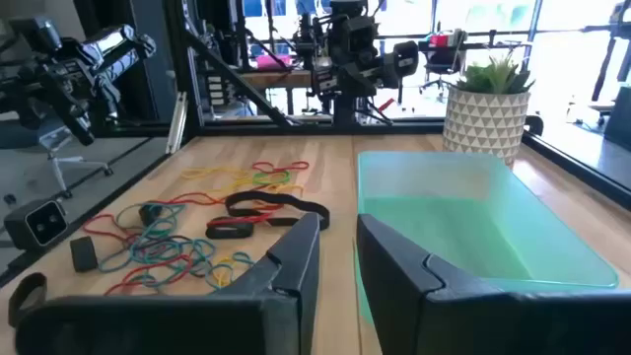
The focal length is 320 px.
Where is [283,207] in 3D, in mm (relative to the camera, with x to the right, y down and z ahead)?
(-43, 45, 456)

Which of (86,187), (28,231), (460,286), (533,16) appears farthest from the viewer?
(533,16)

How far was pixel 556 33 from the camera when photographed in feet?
12.37

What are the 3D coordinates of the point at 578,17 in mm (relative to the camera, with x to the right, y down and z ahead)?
(3076, -1838, 3695)

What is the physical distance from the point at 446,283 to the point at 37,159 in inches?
157.63

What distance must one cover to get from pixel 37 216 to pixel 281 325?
1.490 ft

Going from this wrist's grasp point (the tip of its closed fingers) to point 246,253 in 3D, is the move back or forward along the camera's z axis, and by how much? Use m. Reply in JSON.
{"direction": "forward", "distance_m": 0.254}

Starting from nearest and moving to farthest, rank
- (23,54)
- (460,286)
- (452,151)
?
(460,286)
(452,151)
(23,54)

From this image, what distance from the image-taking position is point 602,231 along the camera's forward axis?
0.37 m

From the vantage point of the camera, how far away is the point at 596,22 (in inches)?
141.81

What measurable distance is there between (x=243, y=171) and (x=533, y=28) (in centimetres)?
476.2

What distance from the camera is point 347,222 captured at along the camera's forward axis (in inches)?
16.37

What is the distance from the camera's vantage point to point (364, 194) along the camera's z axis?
47.4cm

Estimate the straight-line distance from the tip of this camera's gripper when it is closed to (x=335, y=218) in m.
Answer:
0.32

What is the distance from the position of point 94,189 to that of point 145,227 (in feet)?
8.58

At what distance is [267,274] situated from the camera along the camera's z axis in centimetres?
6.5

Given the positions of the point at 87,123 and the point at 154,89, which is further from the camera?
the point at 154,89

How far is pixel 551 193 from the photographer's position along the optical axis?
0.46 metres

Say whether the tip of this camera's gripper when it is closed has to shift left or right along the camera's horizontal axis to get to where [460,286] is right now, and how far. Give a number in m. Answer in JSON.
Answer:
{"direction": "right", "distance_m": 0.018}

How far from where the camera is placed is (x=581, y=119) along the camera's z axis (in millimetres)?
3353

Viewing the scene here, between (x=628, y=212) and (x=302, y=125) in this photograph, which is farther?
(x=302, y=125)

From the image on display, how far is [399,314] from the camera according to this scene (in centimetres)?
7.2

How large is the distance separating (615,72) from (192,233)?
4599 mm

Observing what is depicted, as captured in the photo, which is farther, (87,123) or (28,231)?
(87,123)

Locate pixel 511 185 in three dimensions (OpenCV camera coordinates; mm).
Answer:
(232, 12, 375)

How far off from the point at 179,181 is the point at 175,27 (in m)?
0.37

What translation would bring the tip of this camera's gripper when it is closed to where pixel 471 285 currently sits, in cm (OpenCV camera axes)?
(2.0, 0.3, -4.7)
